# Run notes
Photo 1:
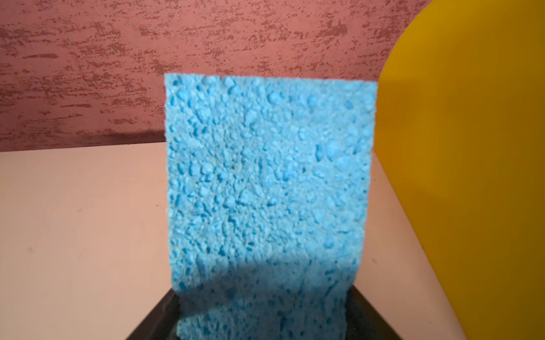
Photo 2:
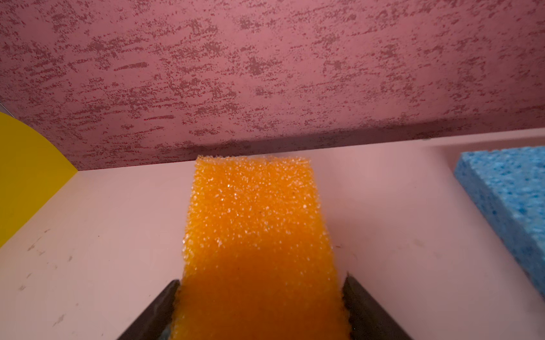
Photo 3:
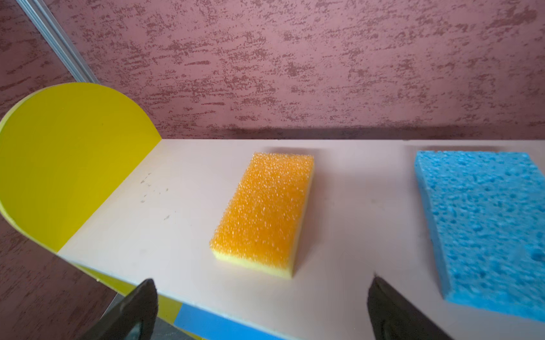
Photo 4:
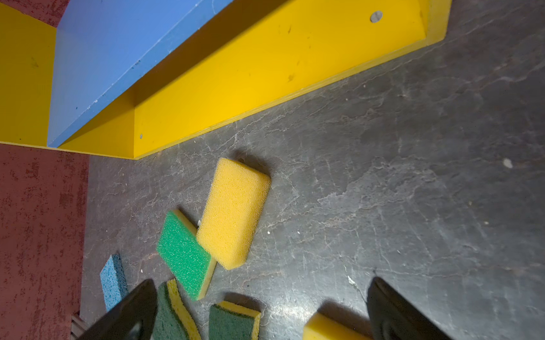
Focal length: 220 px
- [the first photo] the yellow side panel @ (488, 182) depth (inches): 4.3
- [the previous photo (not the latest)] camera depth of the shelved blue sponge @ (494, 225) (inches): 6.1
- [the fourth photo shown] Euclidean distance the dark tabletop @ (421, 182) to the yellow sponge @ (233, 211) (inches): 7.2
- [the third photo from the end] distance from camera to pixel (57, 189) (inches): 8.6
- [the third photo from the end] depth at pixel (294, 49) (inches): 11.6
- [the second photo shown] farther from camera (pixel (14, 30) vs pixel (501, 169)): pixel (14, 30)
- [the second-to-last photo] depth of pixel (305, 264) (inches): 6.9
